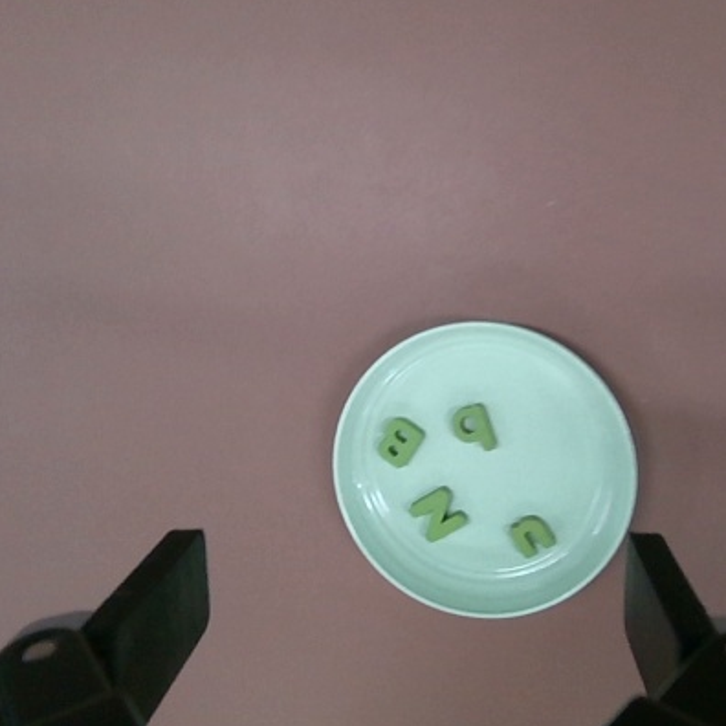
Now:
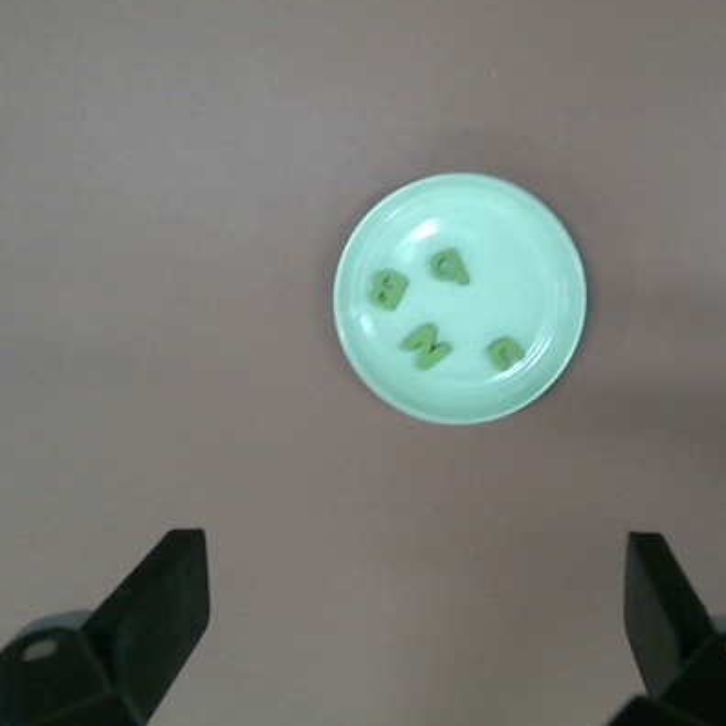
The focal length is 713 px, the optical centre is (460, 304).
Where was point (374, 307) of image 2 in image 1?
[382, 460]
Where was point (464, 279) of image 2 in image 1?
[491, 441]
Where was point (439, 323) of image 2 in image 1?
[455, 489]
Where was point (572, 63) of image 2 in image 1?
[650, 198]
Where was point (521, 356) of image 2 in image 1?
[550, 543]
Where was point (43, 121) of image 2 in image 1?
[46, 207]
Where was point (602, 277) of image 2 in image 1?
[660, 460]
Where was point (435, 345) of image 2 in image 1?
[448, 514]
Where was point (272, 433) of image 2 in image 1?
[254, 584]
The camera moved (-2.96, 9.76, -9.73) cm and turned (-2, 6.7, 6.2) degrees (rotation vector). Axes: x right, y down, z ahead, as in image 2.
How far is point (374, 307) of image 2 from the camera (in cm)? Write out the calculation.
Match in image 1: (382, 460)
Lens distortion: small
Without the rotation = (382, 460) rotated by (2, -6.7, -6.2) degrees = (314, 449)
Shift in y = 449 − 307 = 142 px
Pixels from centre = 449 − 304 = 145 px
Depth = (focal length × move down − pixels from centre × move ahead) ÷ shift = (713 × 9.76 − 145 × (-9.73)) ÷ 142 = (6958.88 − (-1410.85)) ÷ 142 = 8369.73 ÷ 142 = 58.9 cm
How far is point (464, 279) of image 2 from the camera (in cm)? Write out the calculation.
Match in image 1: (491, 441)
Lens distortion: small
Without the rotation = (491, 441) rotated by (2, -6.7, -6.2) degrees = (421, 416)
Shift in y = 416 − 279 = 137 px
Pixels from centre = 416 − 304 = 112 px
Depth = (focal length × move down − pixels from centre × move ahead) ÷ shift = (713 × 9.76 − 112 × (-9.73)) ÷ 137 = (6958.88 − (-1089.76)) ÷ 137 = 8048.64 ÷ 137 = 58.7 cm
